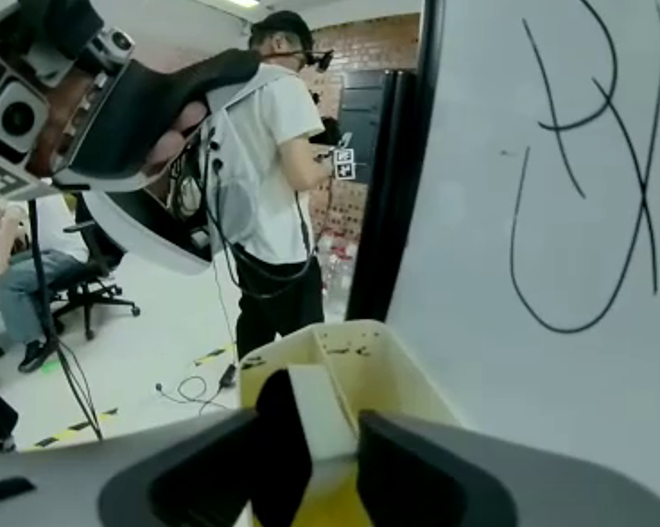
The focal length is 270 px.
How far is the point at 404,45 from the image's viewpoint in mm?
1887

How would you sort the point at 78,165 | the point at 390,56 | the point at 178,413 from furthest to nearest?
the point at 390,56
the point at 178,413
the point at 78,165

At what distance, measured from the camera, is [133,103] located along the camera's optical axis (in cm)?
11.8

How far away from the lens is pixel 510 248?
3.68 inches

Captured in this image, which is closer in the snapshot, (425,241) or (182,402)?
(425,241)

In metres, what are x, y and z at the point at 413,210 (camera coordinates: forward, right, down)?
(0.154, 0.049, -0.031)

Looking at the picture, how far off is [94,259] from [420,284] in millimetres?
1929

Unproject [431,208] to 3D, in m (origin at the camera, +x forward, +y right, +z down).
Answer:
(0.139, 0.054, -0.029)

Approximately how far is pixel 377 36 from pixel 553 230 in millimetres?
2769

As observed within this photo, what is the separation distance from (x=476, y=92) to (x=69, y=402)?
2.04 m

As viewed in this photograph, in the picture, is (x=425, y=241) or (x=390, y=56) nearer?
(x=425, y=241)

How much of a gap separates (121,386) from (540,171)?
184.7 cm

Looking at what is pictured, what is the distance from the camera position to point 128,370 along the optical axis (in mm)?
1309

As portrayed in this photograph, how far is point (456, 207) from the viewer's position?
0.397 ft

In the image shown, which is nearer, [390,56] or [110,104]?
[110,104]

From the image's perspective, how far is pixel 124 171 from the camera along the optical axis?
0.13 metres

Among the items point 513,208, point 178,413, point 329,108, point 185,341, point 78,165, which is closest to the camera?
point 513,208

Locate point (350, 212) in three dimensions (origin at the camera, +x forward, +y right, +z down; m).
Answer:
(2.370, 0.184, -0.453)

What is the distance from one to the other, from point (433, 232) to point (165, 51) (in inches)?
174.54

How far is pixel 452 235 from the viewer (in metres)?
0.12

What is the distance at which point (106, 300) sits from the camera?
63.86 inches

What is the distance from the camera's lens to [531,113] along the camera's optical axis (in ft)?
0.26

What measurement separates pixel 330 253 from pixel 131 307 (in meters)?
1.68
